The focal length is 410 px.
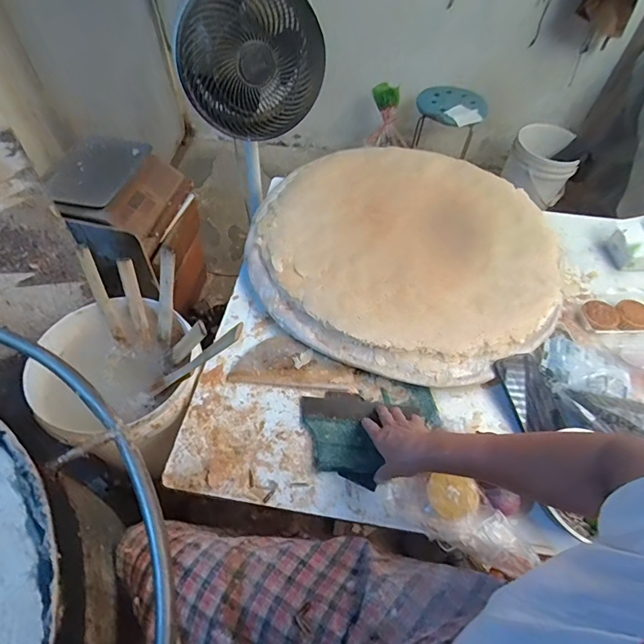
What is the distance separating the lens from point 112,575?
1.812ft

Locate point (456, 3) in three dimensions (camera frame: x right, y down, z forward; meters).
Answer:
(0.572, -1.357, 1.743)

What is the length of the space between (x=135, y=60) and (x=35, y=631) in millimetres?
2002

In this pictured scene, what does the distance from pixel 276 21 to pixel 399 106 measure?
51.71 inches

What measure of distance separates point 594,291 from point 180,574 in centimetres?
92.5

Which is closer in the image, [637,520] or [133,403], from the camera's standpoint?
[637,520]

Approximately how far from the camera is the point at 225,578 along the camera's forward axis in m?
0.494

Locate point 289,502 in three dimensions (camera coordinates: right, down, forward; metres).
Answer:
(-0.049, 0.270, 0.611)

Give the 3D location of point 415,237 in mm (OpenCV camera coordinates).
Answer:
(197, -178, 866)

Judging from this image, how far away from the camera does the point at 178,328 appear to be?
836mm

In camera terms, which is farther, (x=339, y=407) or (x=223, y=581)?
(x=339, y=407)

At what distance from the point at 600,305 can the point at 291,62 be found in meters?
0.787

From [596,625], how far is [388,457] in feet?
1.183

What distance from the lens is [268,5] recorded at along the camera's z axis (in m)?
0.742

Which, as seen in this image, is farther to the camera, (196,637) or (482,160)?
(482,160)

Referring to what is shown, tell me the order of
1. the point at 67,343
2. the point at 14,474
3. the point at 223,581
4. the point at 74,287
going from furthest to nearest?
the point at 74,287 → the point at 67,343 → the point at 223,581 → the point at 14,474

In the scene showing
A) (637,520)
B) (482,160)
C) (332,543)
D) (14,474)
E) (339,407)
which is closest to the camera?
(637,520)

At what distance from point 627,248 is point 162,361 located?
104.4 centimetres

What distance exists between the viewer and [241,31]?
75.2cm

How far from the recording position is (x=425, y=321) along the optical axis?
0.752 metres

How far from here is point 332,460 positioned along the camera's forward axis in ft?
2.104

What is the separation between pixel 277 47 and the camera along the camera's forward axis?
79.2cm

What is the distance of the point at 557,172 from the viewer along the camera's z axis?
1.726m
